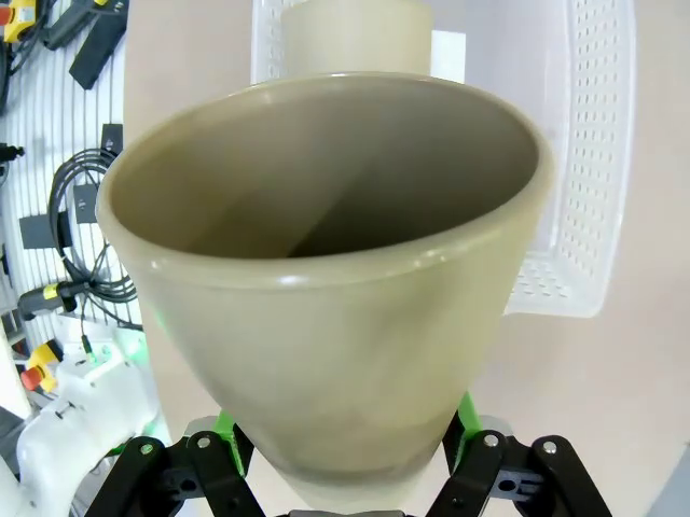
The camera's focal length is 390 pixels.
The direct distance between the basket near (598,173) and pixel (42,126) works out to 75.0 cm.
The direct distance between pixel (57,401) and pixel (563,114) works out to 67.4 cm.
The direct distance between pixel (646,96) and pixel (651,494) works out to 43.6 cm.
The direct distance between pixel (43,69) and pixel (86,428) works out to 58.2 cm.
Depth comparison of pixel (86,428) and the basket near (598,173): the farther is pixel (86,428).
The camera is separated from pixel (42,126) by 48.4 cm.
